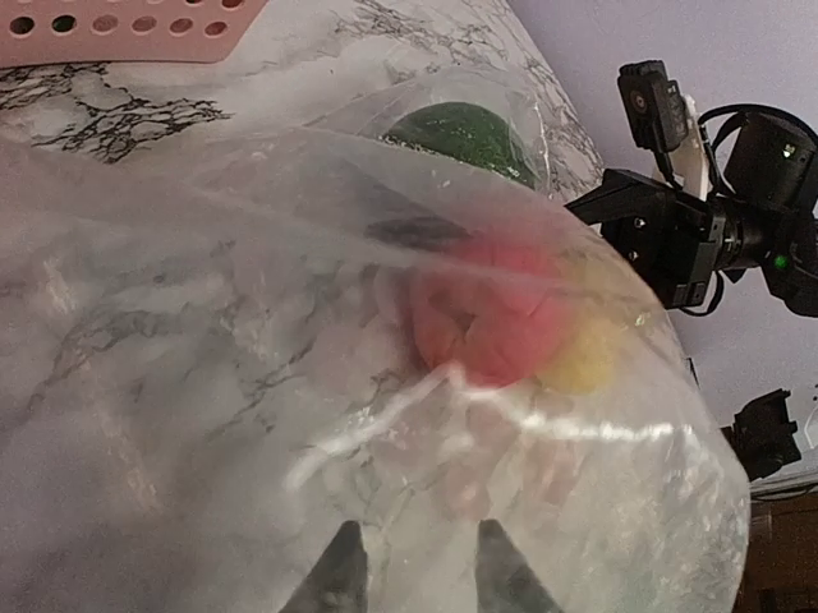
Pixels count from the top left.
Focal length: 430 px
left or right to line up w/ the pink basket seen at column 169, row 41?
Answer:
left
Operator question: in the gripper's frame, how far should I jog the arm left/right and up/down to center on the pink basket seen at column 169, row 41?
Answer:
left by 9.5 cm, then up by 13.0 cm
